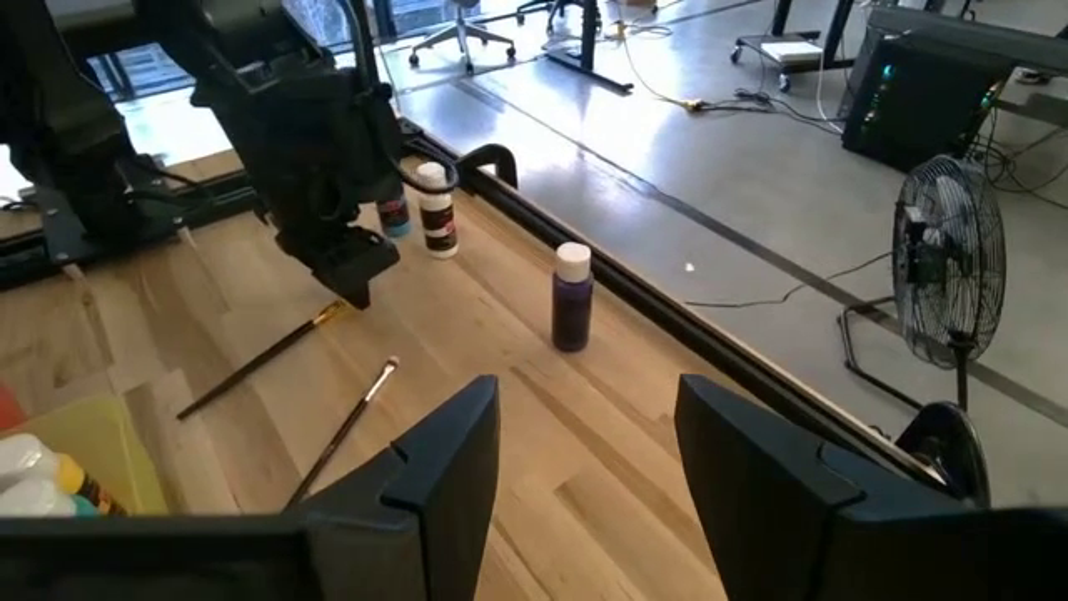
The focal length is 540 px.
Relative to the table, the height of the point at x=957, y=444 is 4.2 centimeters.
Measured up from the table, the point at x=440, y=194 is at 7.8 centimeters.
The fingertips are 27.1 centimeters off the table.
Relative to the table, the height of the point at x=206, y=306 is 0.0 centimeters.
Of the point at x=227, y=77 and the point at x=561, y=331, the point at x=227, y=77 is higher.
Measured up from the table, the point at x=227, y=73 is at 23.7 centimeters.
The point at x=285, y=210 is 13.1 centimeters above the table.
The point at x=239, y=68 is 23.6 centimeters above the table.
